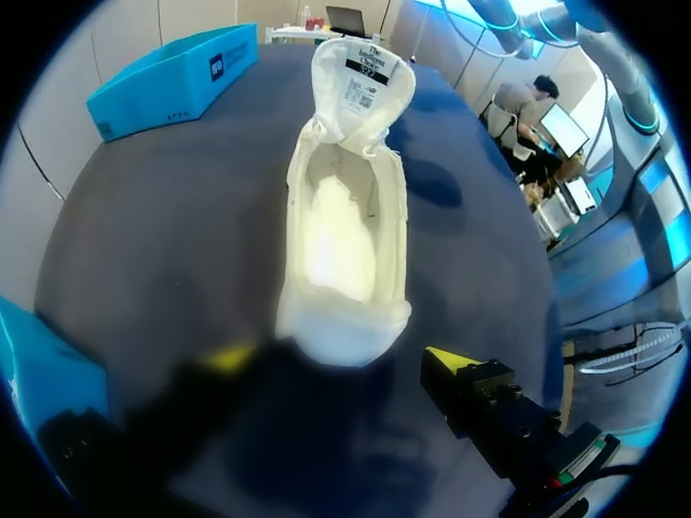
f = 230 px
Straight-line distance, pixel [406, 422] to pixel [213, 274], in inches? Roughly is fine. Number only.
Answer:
9
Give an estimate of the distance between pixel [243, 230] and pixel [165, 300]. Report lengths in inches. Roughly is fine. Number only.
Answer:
4
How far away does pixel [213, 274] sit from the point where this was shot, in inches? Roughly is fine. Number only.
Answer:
8
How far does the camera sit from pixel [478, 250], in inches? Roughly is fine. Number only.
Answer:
10
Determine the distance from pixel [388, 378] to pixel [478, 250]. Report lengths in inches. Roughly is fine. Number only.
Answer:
8
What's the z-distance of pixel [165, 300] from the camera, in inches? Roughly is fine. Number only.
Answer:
7
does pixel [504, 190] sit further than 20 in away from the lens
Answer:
no
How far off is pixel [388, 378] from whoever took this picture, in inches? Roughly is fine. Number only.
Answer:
7
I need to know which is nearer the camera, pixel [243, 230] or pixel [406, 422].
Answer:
pixel [406, 422]
